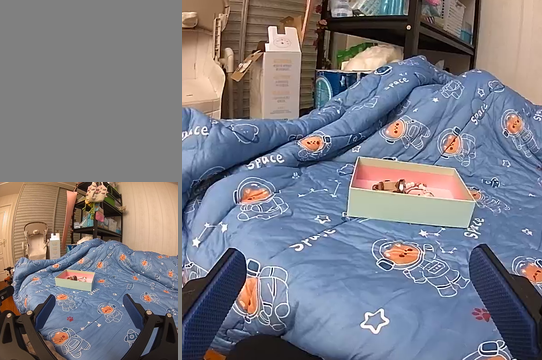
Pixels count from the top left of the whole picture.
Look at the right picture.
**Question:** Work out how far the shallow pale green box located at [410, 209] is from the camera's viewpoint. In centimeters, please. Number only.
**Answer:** 42.3

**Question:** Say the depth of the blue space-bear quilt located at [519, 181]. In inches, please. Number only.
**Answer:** 24.4

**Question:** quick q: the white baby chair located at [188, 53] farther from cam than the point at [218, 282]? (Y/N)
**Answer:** Y.

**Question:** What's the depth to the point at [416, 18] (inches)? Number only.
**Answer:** 34.3

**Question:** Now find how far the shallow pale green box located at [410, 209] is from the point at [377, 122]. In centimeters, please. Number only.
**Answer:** 32.9

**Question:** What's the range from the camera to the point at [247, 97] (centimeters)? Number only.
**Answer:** 148.5

